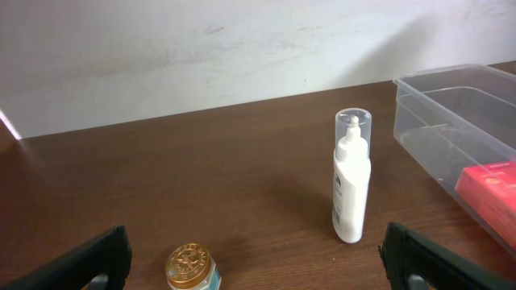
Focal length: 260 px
1. The red-orange box at (486, 184) never gets reached by a sideways scan starting at the image centre if the scan goes which way, left or right?
left
2. Tallying items from right to left across the image, does the jar at (190, 268) get tallied before the bottle at (351, 163)?
no
3. If the bottle at (351, 163) were moved halfway toward the jar at (190, 268), would it then be left of the jar at (190, 268) in the camera's view?
no
